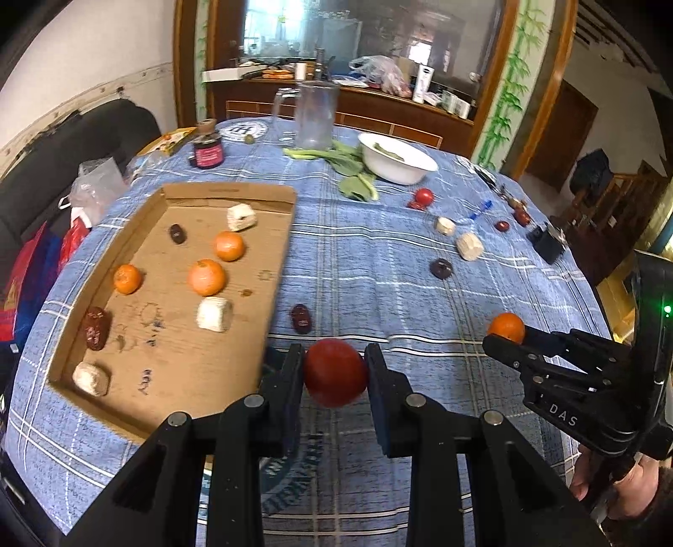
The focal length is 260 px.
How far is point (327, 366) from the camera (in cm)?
10.3
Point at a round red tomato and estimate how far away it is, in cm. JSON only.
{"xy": [335, 373], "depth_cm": 10.2}
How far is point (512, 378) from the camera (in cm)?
21.8
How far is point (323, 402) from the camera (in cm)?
10.6
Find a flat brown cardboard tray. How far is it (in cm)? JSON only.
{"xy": [236, 196], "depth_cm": 31.0}
